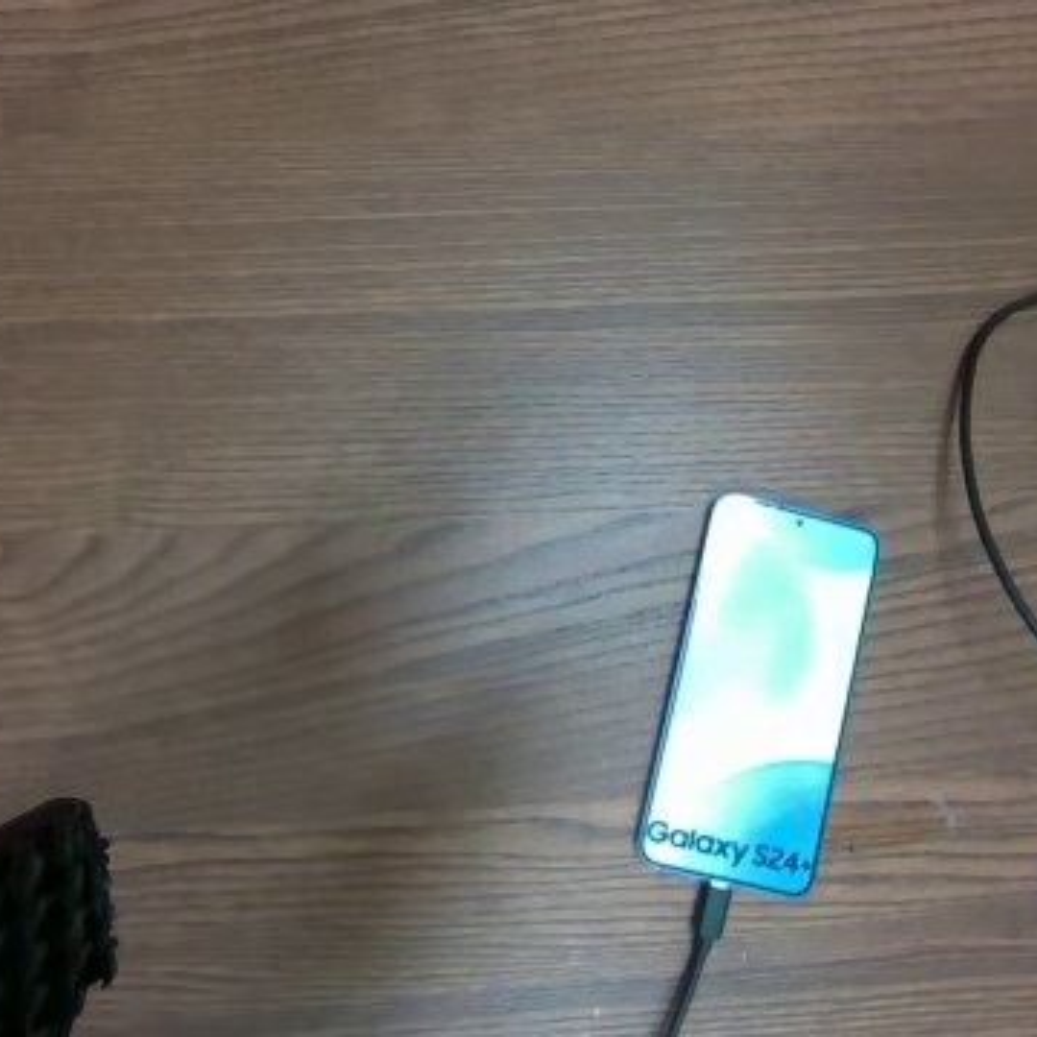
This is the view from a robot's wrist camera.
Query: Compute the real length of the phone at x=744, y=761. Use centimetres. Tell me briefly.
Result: The maximum extent of the phone at x=744, y=761 is roughly 15.7 cm.
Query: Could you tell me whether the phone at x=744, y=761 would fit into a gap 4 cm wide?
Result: No.
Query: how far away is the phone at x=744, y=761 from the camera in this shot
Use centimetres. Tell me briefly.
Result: Relative to the camera, the phone at x=744, y=761 sits at a depth of 38.9 cm.
